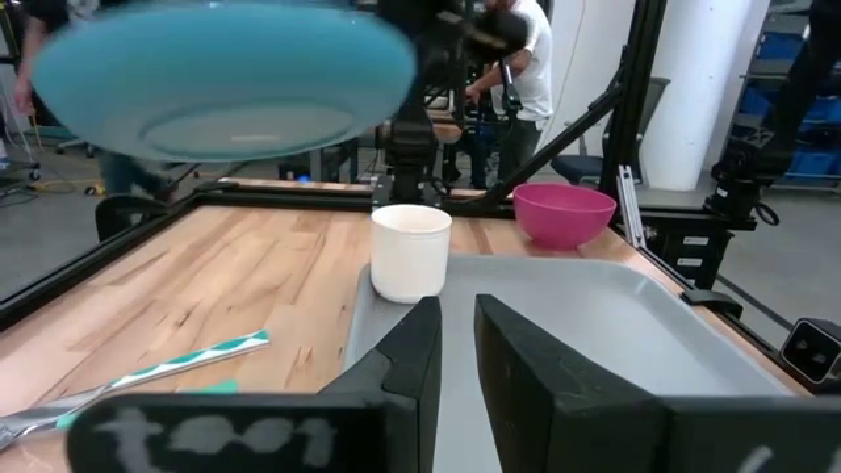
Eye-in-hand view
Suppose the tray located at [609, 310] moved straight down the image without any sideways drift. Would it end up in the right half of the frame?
yes
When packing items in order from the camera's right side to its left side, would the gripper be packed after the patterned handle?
no
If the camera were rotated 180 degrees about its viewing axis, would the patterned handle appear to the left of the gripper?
no
